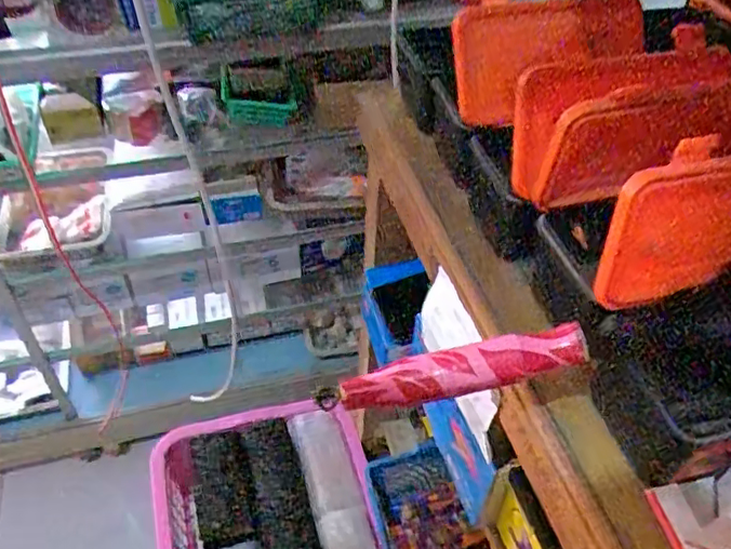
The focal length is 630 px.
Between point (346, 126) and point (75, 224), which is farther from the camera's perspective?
point (75, 224)

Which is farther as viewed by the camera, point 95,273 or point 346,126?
point 95,273

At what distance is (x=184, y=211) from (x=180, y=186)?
2.56 inches

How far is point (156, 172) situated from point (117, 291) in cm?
31.8

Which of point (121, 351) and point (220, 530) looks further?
point (121, 351)

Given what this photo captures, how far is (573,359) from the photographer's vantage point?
1.002ft

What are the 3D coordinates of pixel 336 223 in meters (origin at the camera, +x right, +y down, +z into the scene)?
(-0.062, -0.111, 1.363)

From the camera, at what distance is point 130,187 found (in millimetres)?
1217

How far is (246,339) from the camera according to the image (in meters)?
1.53

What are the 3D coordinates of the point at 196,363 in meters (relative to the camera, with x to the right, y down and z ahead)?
(-0.406, 0.214, 1.516)

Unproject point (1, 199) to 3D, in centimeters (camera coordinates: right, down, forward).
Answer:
(-62.6, -12.9, 108.7)

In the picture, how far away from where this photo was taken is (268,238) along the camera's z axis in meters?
1.32

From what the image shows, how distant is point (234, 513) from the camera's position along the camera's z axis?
0.93m

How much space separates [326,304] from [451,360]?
1.22 m

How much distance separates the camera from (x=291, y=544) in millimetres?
911

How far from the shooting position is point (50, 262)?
1.20 m

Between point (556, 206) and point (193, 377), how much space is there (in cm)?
128.3

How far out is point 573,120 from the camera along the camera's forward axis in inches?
13.85

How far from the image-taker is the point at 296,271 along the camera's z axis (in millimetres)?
1448

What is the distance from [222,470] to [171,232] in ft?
1.76

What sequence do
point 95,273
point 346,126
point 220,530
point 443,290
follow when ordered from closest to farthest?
point 443,290 → point 220,530 → point 346,126 → point 95,273

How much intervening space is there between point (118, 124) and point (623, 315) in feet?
3.35

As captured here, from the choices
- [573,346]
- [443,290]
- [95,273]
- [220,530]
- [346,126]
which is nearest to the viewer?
[573,346]
